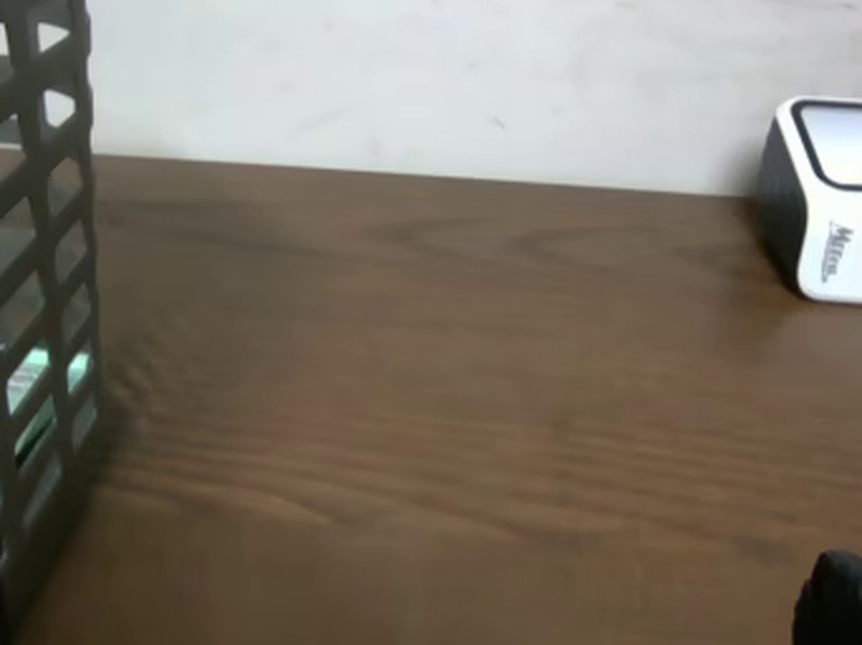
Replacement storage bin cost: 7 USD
[request] Going 84cm along the direction the fingers point: short of the scanner at <860, 202> still?
[reply] no
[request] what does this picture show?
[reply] A mostly empty brown wood-grain surface against a pale wall, with part of a dark lattice-sided basket on the left and a white and black boxy device on the right.
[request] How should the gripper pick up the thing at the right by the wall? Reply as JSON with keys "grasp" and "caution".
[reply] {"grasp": "close on the opposite sides of the casing with light force", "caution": "avoid pressing or scratching the panel on its front"}
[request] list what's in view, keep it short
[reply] Dark lattice basket, white and black device, brown wooden surface, pale wall, black object at the corner
[request] Is the scanner at <860, 202> to the gripper's left or to its right?
[reply] right
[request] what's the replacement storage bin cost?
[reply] The replacement storage bin costs 7 USD.
